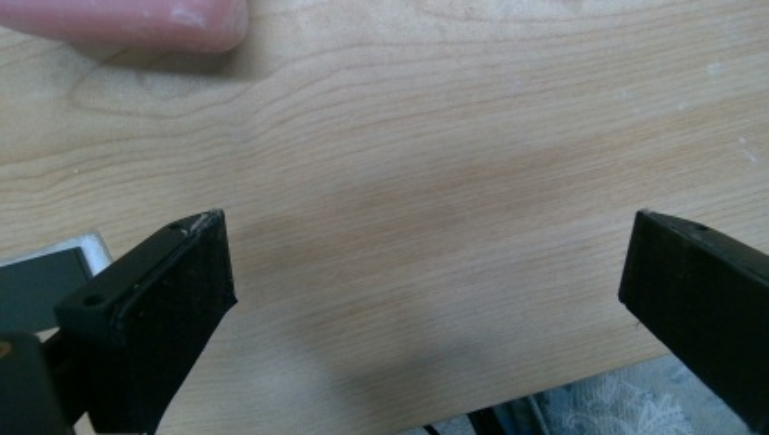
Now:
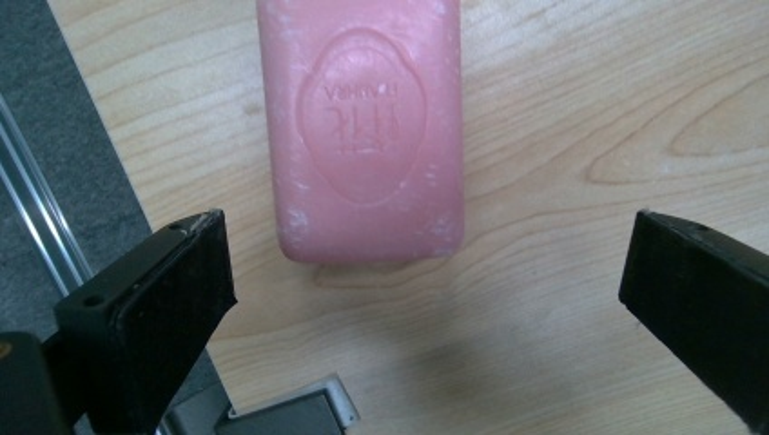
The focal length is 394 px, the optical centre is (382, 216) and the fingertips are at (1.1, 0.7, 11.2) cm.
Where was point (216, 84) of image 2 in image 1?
out of view
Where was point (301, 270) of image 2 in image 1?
[54, 83]
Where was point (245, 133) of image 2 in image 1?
out of view
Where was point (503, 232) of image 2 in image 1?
[315, 63]
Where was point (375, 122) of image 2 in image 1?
out of view
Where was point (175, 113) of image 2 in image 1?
out of view
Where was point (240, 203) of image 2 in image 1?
out of view
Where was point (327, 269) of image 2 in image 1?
[86, 84]
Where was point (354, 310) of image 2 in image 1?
[122, 145]
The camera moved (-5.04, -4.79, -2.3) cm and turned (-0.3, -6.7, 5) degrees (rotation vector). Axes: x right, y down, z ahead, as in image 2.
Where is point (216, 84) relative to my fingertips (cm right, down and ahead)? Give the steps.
In image 1: out of view, so can't triangulate
Depth ≈ 12.7 cm
Right of the camera = (x - centre x) × depth / focal length = (216 - 382) × 12.7 / 394 = -5.4 cm
Down from the camera = (y - centre y) × depth / focal length = (84 - 216) × 12.7 / 394 = -4.3 cm
From the fingertips = (right, down, depth) - fingertips = (-5.4, -4.3, 12.7) - (1.1, 0.7, 11.2) = (-6.5, -5.0, 1.5) cm
Would the fingertips close on that exact spot? no
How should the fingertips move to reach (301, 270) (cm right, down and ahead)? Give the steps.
In image 1: (54, 83)
Lens distortion: small
Corrected for the turn = (54, 83) rotated by (0.3, 6.7, -5) degrees = (116, 117)
Disparity in x = 116 - 301 = -185 px
Pixels from centre = 116 - 382 = -266 px
Depth = (focal length × move right - pixels from centre × move ahead) / disparity = (394 × (-5.04) - (-266) × (-2.3)) / (-185) = (-1985.76 - 611.8) / (-185) = -2597.56 / (-185) = 14.0 cm
Right of the camera = (x - centre x) × depth / focal length = (301 - 382) × 14.0 / 394 = -2.9 cm
Down from the camera = (y - centre y) × depth / focal length = (270 - 216) × 14.0 / 394 = 1.9 cm
From the fingertips = (right, down, depth) - fingertips = (-2.9, 1.9, 14.0) - (1.1, 0.7, 11.2) = (-4.0, 1.2, 2.8) cm
Would the fingertips close on that exact spot? no
